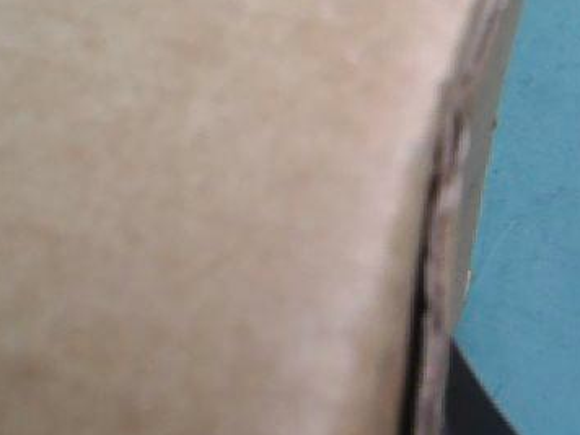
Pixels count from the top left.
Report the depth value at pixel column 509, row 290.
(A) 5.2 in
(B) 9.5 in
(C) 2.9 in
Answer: B
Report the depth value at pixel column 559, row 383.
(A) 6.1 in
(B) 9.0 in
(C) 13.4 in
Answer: B
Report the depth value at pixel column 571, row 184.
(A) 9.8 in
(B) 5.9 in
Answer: A
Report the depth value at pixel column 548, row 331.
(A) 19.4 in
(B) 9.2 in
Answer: B
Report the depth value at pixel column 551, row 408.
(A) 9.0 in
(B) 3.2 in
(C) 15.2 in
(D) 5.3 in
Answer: A
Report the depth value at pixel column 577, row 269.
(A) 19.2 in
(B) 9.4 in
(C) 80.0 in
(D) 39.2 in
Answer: B
